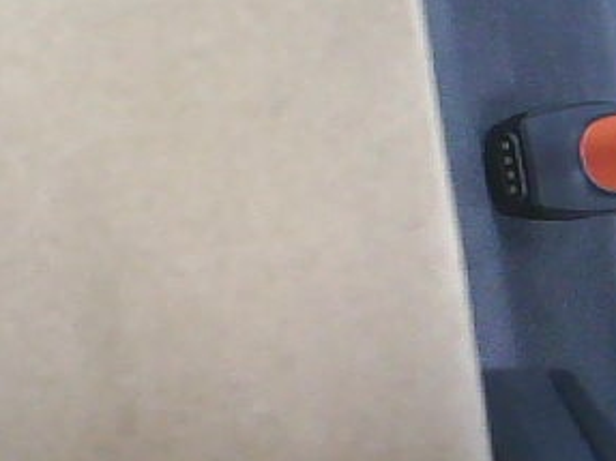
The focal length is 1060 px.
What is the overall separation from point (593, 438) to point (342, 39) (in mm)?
36

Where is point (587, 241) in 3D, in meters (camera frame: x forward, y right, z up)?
(0.415, 0.102, -0.003)

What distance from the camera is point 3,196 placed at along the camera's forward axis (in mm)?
76

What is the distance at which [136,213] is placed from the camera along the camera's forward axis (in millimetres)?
77

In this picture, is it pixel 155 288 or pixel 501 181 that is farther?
pixel 501 181

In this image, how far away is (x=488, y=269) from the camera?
1.142 ft

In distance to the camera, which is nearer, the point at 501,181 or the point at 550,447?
the point at 550,447

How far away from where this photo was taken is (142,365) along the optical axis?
7.7cm

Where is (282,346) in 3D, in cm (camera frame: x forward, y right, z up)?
(7.8, -0.2, -0.8)

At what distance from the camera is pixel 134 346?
77 millimetres

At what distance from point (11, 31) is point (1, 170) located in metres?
0.01

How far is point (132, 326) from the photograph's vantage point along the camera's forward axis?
77 mm

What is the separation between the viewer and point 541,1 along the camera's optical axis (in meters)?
0.40

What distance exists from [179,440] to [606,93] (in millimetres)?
390

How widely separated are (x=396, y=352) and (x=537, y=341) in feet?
0.99

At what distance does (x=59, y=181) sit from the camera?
3.02 inches

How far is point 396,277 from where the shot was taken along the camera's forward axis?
79 millimetres

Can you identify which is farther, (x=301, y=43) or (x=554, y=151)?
(x=554, y=151)

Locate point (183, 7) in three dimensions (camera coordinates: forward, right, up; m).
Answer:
(0.078, -0.009, 0.017)
